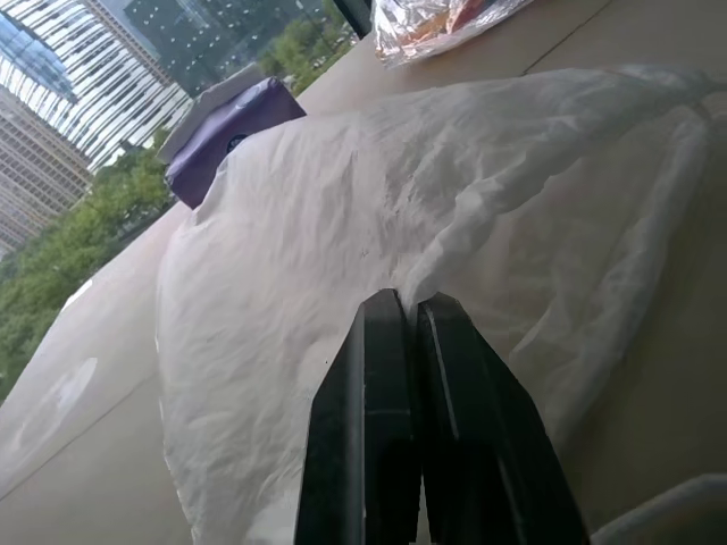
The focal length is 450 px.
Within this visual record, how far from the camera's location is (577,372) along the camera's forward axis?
9.7 cm

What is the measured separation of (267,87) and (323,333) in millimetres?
229

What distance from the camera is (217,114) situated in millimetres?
330

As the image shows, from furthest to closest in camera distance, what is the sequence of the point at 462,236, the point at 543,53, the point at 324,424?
the point at 543,53
the point at 462,236
the point at 324,424

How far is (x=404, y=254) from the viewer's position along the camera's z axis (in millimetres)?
109

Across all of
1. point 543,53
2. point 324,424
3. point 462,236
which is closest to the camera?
point 324,424

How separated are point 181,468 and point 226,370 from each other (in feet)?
0.099

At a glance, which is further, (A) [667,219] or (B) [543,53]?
(B) [543,53]

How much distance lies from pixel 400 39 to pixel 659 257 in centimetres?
26.7

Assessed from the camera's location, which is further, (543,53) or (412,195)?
(543,53)

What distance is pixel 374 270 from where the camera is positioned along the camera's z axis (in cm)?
11.8

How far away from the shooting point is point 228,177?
0.748 ft

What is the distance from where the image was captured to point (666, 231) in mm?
103

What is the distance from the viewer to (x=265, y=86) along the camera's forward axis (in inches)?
11.84

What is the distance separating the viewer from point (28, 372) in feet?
1.629

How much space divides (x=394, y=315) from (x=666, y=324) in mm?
62

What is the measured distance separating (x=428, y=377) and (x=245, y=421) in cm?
7.2

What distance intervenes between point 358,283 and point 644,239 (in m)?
0.070

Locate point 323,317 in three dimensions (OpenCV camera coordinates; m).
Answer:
(-0.011, 0.013, 0.128)

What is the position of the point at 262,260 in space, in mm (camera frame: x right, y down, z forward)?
(-36, -5, 163)

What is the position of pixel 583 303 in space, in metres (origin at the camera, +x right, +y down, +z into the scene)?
(0.050, 0.007, 0.101)

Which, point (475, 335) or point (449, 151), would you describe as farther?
point (449, 151)

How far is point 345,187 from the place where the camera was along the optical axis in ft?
0.451
